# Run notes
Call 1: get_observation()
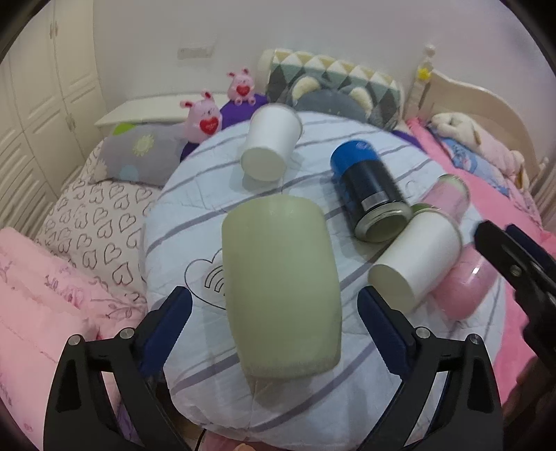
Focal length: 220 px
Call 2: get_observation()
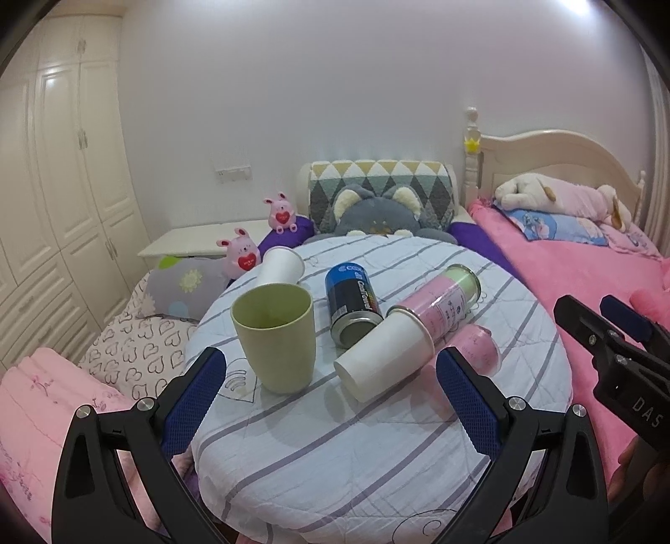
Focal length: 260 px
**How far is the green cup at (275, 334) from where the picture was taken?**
Around 20.6 cm

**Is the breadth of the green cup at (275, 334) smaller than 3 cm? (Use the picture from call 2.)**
No

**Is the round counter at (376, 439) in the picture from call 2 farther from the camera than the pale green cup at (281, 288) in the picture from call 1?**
Yes

